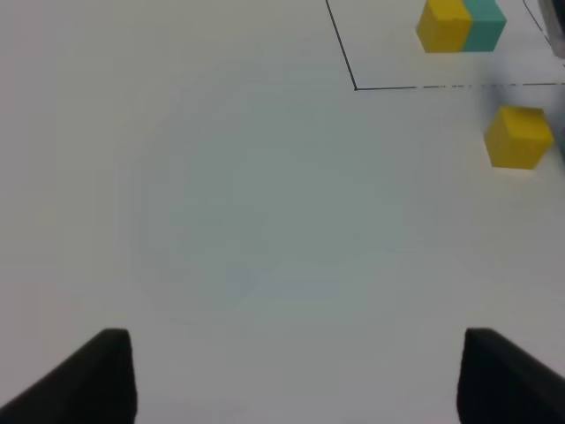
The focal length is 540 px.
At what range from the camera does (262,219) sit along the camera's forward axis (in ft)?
1.44

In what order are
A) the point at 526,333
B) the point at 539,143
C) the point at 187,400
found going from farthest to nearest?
the point at 539,143, the point at 526,333, the point at 187,400

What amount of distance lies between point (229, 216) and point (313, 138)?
0.12 m

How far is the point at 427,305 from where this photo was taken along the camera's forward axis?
40.0cm

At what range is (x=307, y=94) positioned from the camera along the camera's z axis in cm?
53.7

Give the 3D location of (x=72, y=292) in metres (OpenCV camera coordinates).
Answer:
(-0.150, 0.060, 0.388)

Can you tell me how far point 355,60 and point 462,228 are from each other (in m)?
0.23

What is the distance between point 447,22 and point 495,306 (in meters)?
0.32

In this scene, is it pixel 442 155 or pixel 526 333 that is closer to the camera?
pixel 526 333

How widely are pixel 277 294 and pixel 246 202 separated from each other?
8.9 centimetres

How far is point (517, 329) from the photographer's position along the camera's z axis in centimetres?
39.2

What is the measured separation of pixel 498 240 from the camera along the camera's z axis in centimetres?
44.1

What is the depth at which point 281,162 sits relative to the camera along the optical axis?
0.48 m

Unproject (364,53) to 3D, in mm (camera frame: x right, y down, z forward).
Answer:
(89, -168, 583)

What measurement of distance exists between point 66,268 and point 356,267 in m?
0.22

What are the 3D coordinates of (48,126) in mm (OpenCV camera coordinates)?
(-209, -74, 486)

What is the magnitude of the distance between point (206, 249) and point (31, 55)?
0.30 m

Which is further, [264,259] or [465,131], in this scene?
[465,131]

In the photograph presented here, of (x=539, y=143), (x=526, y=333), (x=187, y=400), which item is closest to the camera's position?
(x=187, y=400)

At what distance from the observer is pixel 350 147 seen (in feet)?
1.62

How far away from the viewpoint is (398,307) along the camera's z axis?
39.7 centimetres

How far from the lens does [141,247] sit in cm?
41.5
